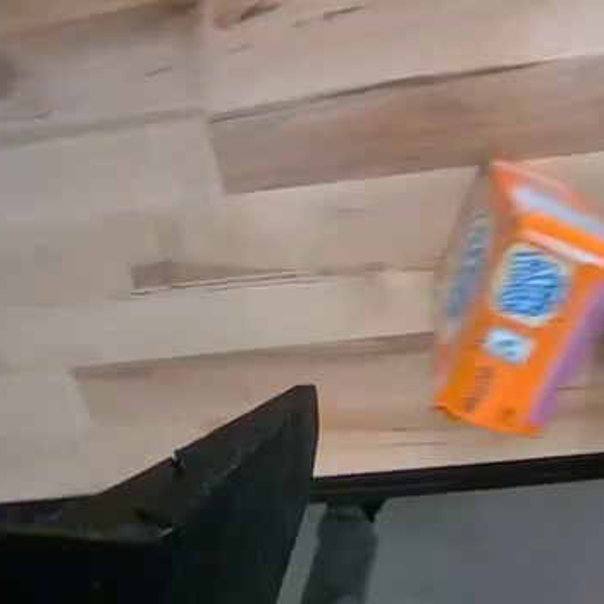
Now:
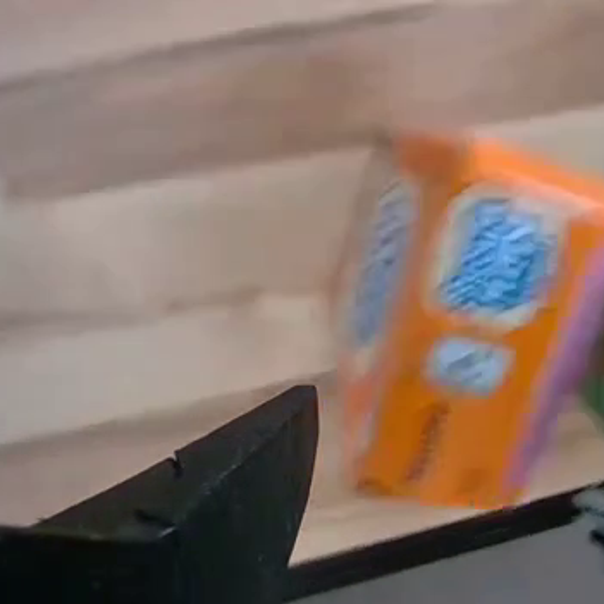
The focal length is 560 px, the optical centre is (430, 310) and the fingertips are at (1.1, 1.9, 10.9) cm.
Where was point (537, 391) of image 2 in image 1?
[550, 367]
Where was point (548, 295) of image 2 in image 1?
[560, 310]
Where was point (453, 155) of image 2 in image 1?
[511, 217]
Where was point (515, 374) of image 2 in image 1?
[535, 355]
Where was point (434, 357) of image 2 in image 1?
[489, 337]
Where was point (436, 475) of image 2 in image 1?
[483, 409]
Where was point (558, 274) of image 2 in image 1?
[567, 299]
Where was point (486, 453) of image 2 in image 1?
[516, 400]
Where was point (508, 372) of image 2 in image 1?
[531, 354]
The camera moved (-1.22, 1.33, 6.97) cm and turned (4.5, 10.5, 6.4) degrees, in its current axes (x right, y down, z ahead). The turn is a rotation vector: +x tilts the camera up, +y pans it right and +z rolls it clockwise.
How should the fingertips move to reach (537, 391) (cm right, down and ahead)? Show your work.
In image 1: (550, 367)
Lens distortion: small
Corrected for the turn = (550, 367) rotated by (-4.5, -10.5, -6.4) degrees = (454, 402)
Parallax in x = 454 - 537 = -83 px
Pixels from centre = 454 - 430 = 24 px
Depth = (focal length * move right - pixels from centre * move ahead) / parallax = (560 * (-1.22) - 24 * 6.97) / (-83) = (-683.2 - 167.28) / (-83) = -850.48 / (-83) = 10.2 cm
Right of the camera = (x - centre x) * depth / focal length = (537 - 430) * 10.2 / 560 = 1.9 cm
Down from the camera = (y - centre y) * depth / focal length = (391 - 310) * 10.2 / 560 = 1.5 cm
From the fingertips = (right, down, depth) - fingertips = (1.9, 1.5, 10.2) - (1.1, 1.9, 10.9) = (0.8, -0.4, -0.7) cm
Between the fingers? yes
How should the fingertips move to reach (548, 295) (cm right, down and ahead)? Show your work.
In image 1: (560, 310)
Lens distortion: small
Corrected for the turn = (560, 310) rotated by (-4.5, -10.5, -6.4) degrees = (457, 345)
Parallax in x = 457 - 548 = -91 px
Pixels from centre = 457 - 430 = 27 px
Depth = (focal length * move right - pixels from centre * move ahead) / parallax = (560 * (-1.22) - 27 * 6.97) / (-91) = (-683.2 - 188.19) / (-91) = -871.39 / (-91) = 9.6 cm
Right of the camera = (x - centre x) * depth / focal length = (548 - 430) * 9.6 / 560 = 2.0 cm
Down from the camera = (y - centre y) * depth / focal length = (295 - 310) * 9.6 / 560 = -0.3 cm
From the fingertips = (right, down, depth) - fingertips = (2.0, -0.3, 9.6) - (1.1, 1.9, 10.9) = (0.9, -2.2, -1.3) cm
Between the fingers? no
